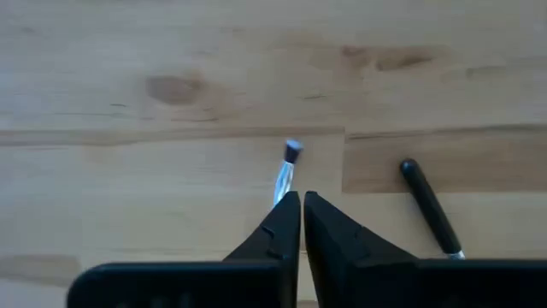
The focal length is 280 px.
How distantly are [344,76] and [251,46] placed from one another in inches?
2.14

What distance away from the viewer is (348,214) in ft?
0.605

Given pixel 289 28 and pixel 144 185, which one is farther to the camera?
pixel 144 185

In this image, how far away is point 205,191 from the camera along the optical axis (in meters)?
0.182

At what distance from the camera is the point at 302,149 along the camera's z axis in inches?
6.72

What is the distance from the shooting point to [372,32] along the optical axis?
0.149 meters

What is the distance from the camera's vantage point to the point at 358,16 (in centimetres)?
14.7

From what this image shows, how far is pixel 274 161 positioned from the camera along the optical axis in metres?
0.174

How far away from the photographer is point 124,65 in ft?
0.519

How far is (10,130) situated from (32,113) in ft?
0.065

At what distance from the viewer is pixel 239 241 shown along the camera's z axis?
0.194 meters

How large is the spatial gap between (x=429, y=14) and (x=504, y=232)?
0.150m

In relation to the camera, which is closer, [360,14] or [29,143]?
[360,14]

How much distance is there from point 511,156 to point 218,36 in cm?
18.8

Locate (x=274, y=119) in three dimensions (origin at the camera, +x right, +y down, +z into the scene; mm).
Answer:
(-3, -21, 166)

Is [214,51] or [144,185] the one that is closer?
[214,51]

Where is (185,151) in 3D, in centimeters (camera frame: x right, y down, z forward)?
(-5.8, -0.2, 17.4)

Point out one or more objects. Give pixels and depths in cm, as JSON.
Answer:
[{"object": "silver-collared brush", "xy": [286, 171], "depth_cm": 17.4}]
